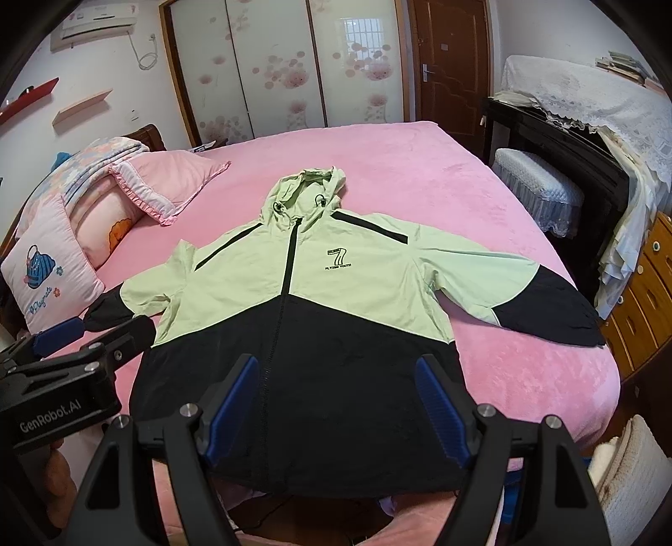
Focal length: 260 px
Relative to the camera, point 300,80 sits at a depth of 164 cm.
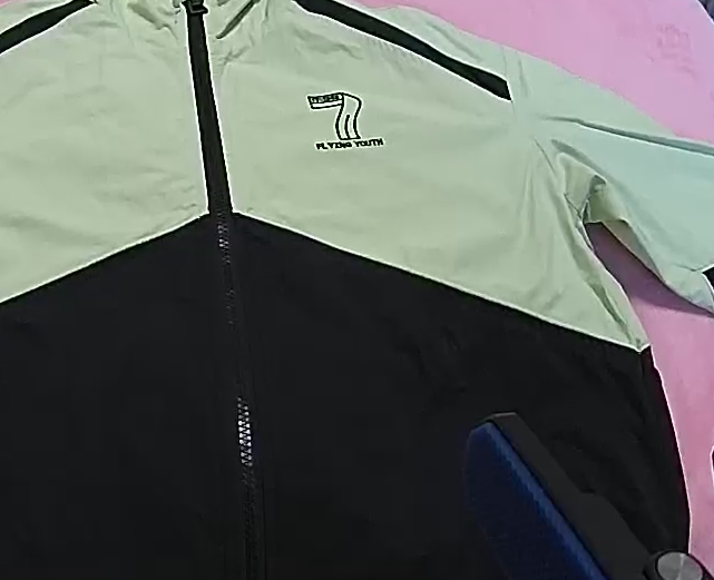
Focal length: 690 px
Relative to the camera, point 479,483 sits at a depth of 11 cm.
